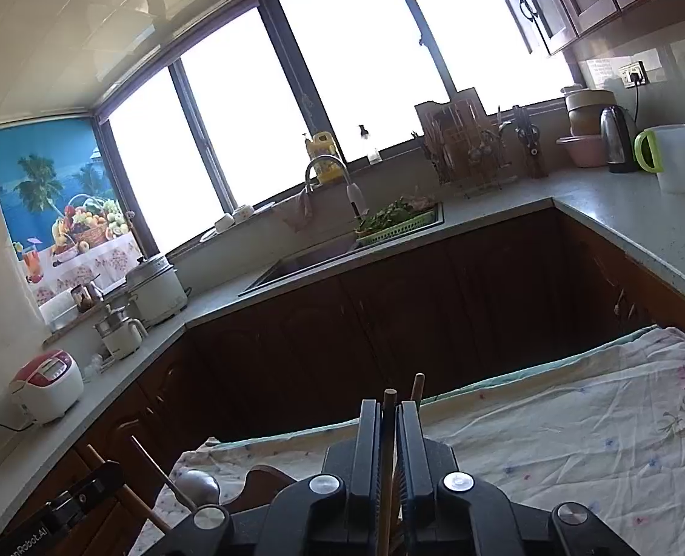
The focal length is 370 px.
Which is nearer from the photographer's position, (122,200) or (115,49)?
(115,49)

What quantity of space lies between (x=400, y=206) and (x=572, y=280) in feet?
2.106

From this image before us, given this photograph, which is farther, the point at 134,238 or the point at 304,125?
the point at 134,238

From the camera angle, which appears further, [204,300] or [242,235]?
[242,235]

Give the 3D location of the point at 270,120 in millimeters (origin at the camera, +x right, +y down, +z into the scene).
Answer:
(-394, -839, 1847)

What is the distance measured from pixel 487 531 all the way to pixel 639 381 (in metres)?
0.386

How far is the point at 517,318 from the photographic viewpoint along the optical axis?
1.116 m

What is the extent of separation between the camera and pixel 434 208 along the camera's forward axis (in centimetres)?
137.6

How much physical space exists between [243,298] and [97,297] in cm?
93.5

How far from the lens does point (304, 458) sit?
0.450 m

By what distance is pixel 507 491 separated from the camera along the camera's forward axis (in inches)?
10.97

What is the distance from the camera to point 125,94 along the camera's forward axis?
74.36 inches

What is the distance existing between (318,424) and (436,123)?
1.299m

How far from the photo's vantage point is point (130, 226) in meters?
2.112

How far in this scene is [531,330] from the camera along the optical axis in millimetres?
1116

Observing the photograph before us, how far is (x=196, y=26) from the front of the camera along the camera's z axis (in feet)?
5.479

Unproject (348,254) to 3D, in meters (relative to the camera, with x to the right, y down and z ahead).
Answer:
(0.021, -0.079, 1.260)

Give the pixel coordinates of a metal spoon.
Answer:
(199, 484)
